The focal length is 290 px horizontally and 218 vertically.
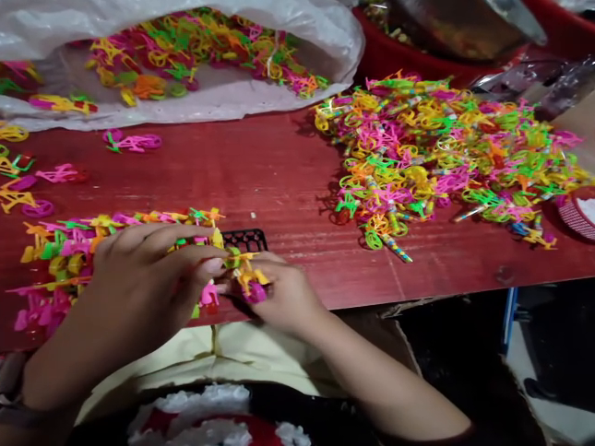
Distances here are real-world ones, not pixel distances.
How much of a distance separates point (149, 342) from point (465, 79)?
772 mm

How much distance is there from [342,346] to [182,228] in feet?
0.724

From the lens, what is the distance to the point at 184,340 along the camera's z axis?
16.47 inches

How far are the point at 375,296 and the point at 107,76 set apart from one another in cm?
61.4

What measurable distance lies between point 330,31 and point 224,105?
221mm

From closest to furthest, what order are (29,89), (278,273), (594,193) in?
1. (278,273)
2. (29,89)
3. (594,193)

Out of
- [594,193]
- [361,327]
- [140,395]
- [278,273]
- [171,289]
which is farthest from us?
[361,327]

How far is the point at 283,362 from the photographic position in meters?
0.390

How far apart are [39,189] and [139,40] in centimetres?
39.1

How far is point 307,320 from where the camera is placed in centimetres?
29.5

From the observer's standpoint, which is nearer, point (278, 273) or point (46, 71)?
point (278, 273)

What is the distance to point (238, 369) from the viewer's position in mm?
385

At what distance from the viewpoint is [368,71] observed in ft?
2.018

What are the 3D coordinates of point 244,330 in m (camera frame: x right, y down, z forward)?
(-0.078, 0.209, 0.422)

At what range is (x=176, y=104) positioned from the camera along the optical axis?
0.477 metres

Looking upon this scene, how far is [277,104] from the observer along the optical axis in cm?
51.8

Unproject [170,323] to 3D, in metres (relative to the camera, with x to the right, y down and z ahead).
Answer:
(-0.094, 0.097, 0.208)

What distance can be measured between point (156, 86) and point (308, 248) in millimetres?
434

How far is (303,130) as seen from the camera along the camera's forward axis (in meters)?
0.510

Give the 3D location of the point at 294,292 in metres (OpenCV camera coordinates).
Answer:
(-0.004, 0.094, 0.294)

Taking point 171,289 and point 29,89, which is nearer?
point 171,289

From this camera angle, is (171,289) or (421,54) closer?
(171,289)

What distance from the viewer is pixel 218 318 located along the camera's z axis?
0.328 meters
